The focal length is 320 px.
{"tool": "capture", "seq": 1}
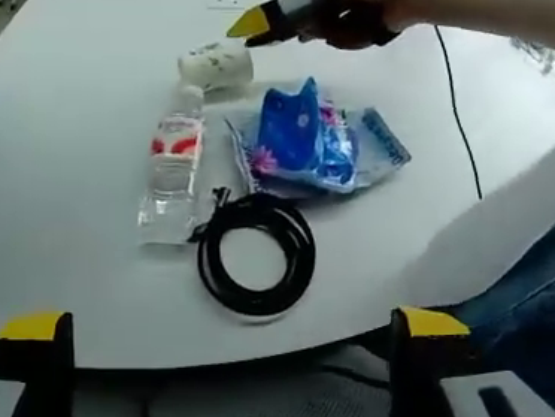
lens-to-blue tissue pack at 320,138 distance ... 32.0 cm
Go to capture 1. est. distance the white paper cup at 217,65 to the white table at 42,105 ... 25.2 cm
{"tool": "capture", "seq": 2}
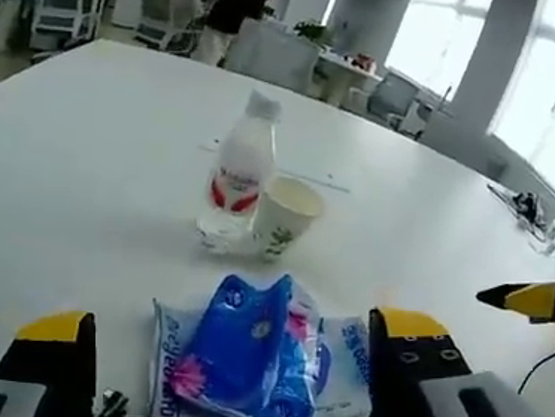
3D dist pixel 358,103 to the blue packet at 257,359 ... 322.7 cm
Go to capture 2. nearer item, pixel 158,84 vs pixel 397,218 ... Pixel 397,218
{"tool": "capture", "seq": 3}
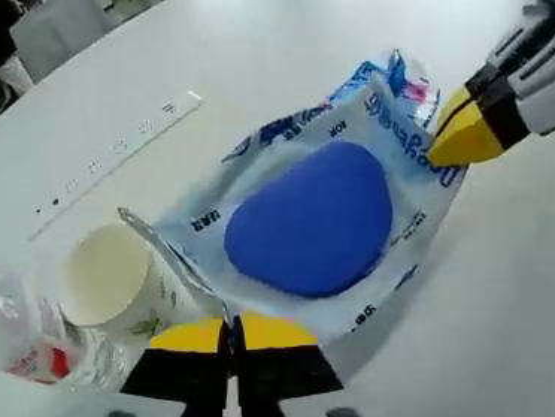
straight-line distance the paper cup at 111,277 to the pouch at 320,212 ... 12.9 cm
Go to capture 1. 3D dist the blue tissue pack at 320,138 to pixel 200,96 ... 14.3 cm
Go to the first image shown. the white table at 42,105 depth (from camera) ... 32.5 cm
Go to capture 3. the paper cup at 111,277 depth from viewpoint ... 16.9 cm
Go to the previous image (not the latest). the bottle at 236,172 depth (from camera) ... 27.7 cm
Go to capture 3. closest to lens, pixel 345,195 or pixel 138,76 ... Pixel 345,195
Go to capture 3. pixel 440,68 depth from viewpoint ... 34.0 cm
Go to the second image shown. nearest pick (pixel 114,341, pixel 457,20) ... Pixel 114,341
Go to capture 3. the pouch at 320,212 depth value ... 17.1 cm
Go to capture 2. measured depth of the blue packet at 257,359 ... 22.1 cm
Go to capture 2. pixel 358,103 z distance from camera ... 309.1 cm
